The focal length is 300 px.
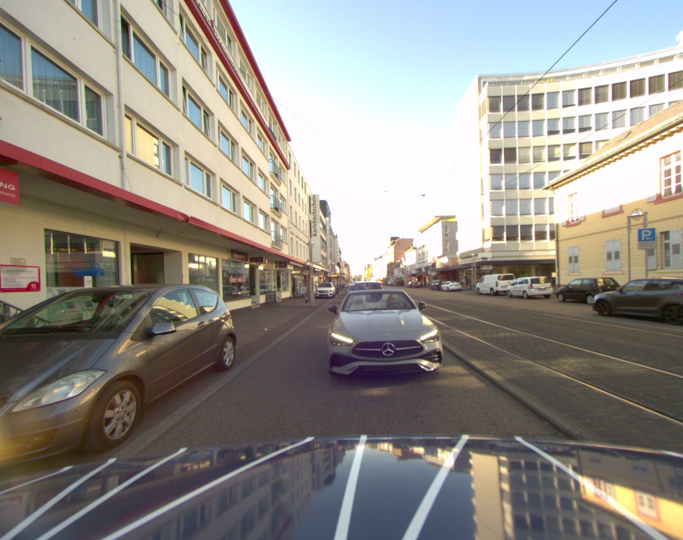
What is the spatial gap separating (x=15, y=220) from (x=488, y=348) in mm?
9948

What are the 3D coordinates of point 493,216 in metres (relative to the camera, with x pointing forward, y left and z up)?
(36.22, -18.94, 6.55)

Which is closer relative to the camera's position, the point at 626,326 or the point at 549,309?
the point at 626,326

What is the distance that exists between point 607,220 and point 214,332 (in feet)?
79.1

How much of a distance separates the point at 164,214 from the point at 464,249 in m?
43.6

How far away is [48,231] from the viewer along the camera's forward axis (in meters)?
6.92

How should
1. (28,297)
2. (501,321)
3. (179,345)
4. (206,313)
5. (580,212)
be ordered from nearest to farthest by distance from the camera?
(179,345)
(206,313)
(28,297)
(501,321)
(580,212)

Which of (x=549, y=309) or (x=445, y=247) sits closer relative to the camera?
(x=549, y=309)

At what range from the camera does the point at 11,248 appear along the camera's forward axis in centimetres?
621

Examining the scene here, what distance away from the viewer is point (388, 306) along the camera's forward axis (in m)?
6.58

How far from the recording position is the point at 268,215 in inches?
920

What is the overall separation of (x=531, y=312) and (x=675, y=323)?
15.8 ft

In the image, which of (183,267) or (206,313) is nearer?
(206,313)

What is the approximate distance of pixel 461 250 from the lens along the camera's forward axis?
45764mm

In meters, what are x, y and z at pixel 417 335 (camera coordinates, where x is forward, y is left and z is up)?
(4.52, -1.18, -1.02)

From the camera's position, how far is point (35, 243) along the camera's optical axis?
6642 mm

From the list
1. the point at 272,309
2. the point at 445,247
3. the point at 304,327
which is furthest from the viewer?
the point at 445,247

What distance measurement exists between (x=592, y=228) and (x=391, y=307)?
2143 cm

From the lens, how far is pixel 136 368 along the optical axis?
3321 mm

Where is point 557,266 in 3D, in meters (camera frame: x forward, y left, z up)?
(23.42, -17.84, 0.27)

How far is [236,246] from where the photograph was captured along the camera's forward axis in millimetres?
14123

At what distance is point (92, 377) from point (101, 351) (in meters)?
0.30

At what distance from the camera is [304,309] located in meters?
18.9
